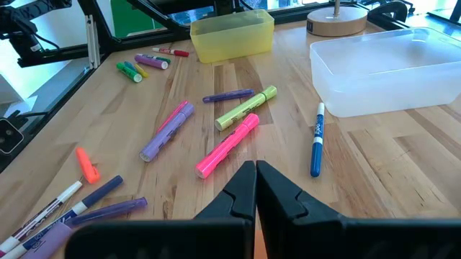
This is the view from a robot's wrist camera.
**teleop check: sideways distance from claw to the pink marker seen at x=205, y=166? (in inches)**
1.8 inches to the left

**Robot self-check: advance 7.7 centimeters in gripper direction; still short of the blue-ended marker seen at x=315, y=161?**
yep

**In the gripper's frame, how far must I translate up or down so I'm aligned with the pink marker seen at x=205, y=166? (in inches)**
3.2 inches down

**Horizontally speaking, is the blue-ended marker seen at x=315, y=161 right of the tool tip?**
yep

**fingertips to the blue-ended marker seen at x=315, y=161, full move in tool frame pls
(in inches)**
3.1 inches to the right, 2.7 inches down, 5.3 inches forward

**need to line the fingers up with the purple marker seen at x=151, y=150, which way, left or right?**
left

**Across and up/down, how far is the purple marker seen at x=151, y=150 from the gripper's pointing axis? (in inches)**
4.8 inches to the left, 3.1 inches down

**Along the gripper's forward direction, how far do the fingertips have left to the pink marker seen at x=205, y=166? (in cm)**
14.2 centimeters

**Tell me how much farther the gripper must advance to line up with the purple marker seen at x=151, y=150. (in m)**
0.182 meters

